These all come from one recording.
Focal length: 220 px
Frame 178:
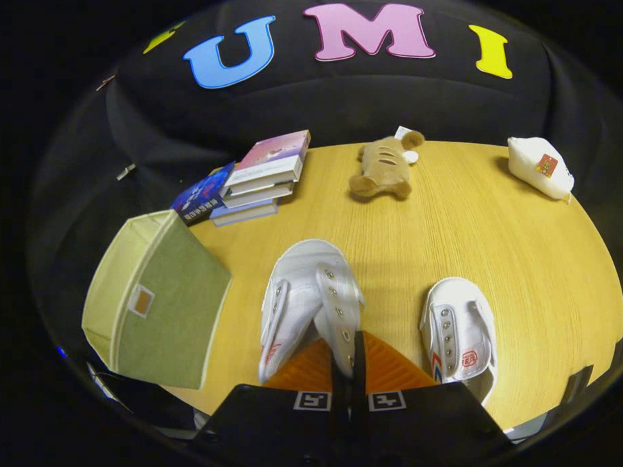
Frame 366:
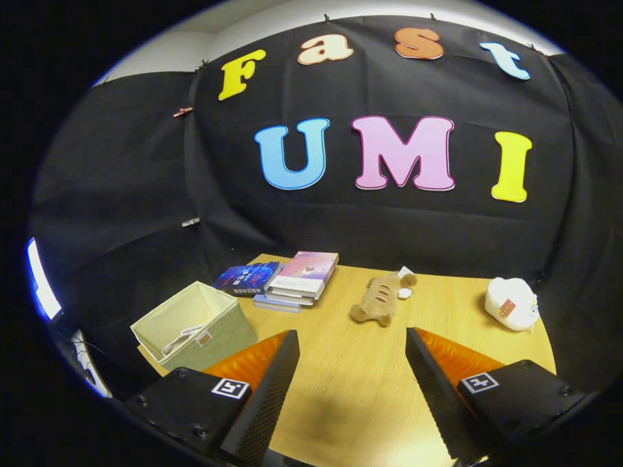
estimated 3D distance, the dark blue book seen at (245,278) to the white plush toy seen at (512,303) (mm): 829
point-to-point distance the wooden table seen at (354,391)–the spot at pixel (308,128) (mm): 948
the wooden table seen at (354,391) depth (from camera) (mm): 344
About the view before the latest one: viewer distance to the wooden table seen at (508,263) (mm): 233
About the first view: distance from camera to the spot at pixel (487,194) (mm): 342
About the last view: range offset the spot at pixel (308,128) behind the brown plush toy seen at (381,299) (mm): 217
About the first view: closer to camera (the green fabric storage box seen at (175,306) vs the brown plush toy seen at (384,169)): green fabric storage box
